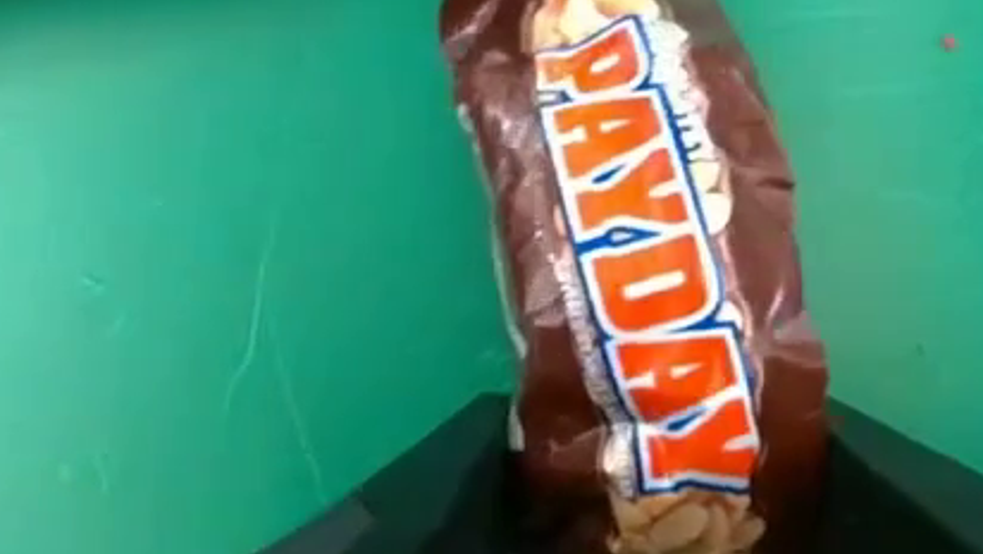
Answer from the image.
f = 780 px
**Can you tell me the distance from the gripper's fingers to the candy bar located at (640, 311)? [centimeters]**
Looks like 3.4 cm.

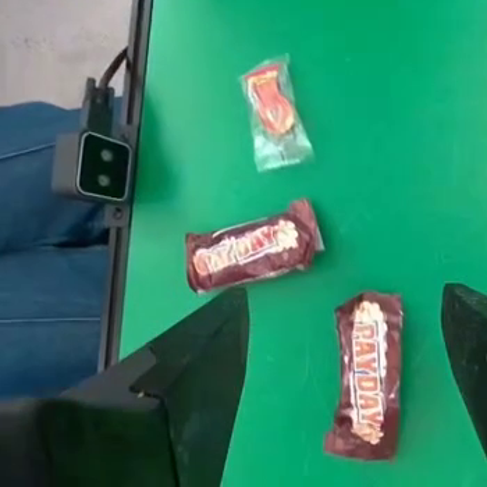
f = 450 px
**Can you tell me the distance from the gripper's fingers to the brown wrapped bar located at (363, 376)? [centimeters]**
Looks like 15.1 cm.

